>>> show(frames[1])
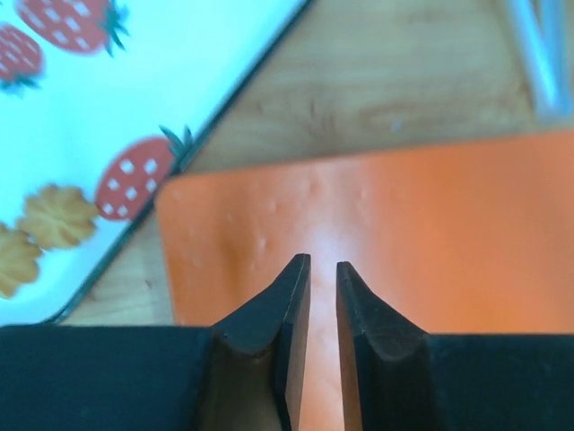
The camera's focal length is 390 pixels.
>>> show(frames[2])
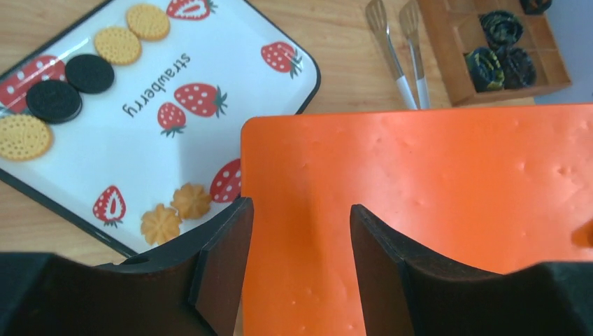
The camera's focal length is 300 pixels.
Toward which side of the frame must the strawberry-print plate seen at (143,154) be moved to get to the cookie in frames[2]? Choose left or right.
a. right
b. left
b
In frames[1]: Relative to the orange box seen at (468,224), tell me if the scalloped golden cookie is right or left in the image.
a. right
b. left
b
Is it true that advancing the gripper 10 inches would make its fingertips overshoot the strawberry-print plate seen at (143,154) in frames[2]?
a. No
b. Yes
b
